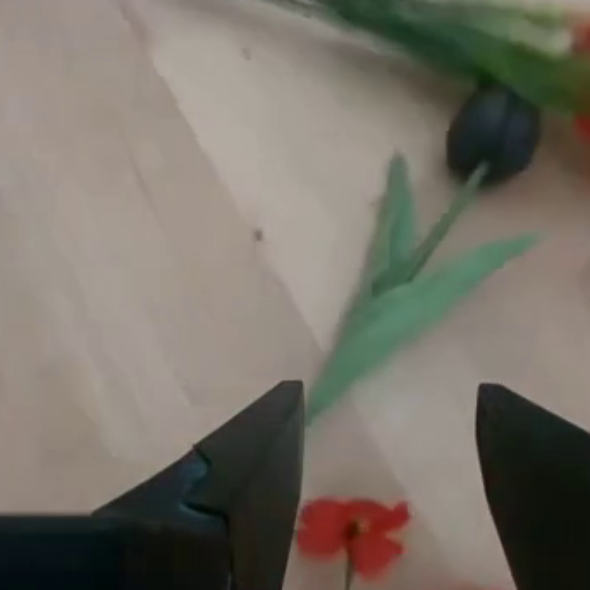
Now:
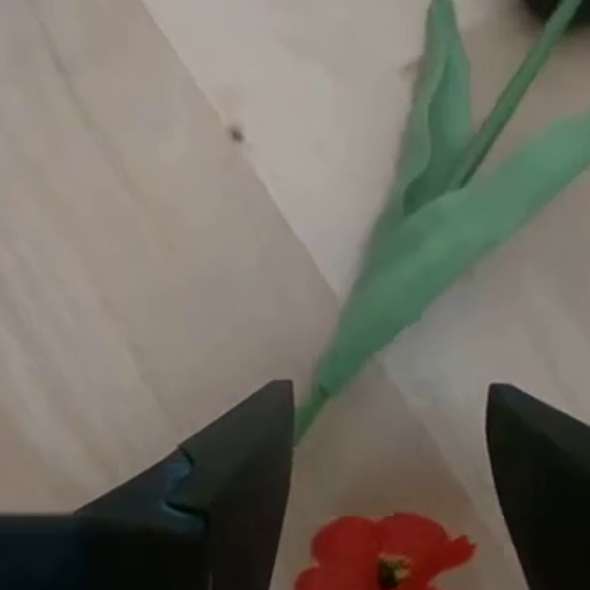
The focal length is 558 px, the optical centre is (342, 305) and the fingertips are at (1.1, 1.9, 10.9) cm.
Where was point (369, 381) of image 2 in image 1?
[341, 410]
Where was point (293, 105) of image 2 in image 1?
[297, 219]
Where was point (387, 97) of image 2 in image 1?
[359, 219]
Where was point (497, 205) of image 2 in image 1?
[432, 297]
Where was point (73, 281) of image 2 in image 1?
[137, 324]
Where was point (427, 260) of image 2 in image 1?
[386, 329]
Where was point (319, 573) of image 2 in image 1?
[306, 532]
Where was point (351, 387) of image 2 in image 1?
[330, 412]
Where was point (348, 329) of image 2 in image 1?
[330, 372]
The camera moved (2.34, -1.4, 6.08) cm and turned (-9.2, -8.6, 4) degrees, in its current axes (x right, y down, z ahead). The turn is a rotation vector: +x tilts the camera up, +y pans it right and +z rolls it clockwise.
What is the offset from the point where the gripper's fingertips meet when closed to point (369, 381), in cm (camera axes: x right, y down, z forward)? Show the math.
Same point in image 1: (341, 410)
Lens distortion: small
Without the rotation = (341, 410) rotated by (9.2, 8.6, -4) degrees = (429, 317)
Disparity in y = 317 − 381 = -64 px
Pixels from centre = 317 − 305 = 12 px
Depth = (focal length × move down − pixels from centre × move ahead) / disparity = (558 × (-1.4) − 12 × 6.08) / (-64) = (-781.2 − 72.96) / (-64) = -854.16 / (-64) = 13.3 cm
Right of the camera = (x − centre x) × depth / focal length = (369 − 342) × 13.3 / 558 = 0.6 cm
Down from the camera = (y − centre y) × depth / focal length = (381 − 305) × 13.3 / 558 = 1.8 cm
From the fingertips = (right, down, depth) − fingertips = (0.6, 1.8, 13.3) − (1.1, 1.9, 10.9) = (-0.5, -0.1, 2.4) cm
Would closing now pinch that exact spot? no
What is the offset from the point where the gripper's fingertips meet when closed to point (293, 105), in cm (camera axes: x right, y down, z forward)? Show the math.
Same point in image 1: (297, 219)
Lens distortion: small
Without the rotation = (297, 219) rotated by (9.2, 8.6, -4) degrees = (372, 125)
Disparity in x = 372 − 293 = 79 px
Pixels from centre = 372 − 342 = 30 px
Depth = (focal length × move right − pixels from centre × move ahead) / disparity = (558 × 2.34 − 30 × 6.08) / 79 = (1305.72 − 182.4) / 79 = 1123.32 / 79 = 14.2 cm
Right of the camera = (x − centre x) × depth / focal length = (293 − 342) × 14.2 / 558 = -1.2 cm
Down from the camera = (y − centre y) × depth / focal length = (105 − 305) × 14.2 / 558 = -5.1 cm
From the fingertips = (right, down, depth) − fingertips = (-1.2, -5.1, 14.2) − (1.1, 1.9, 10.9) = (-2.3, -7.0, 3.3) cm
Would closing now pinch that exact spot? no
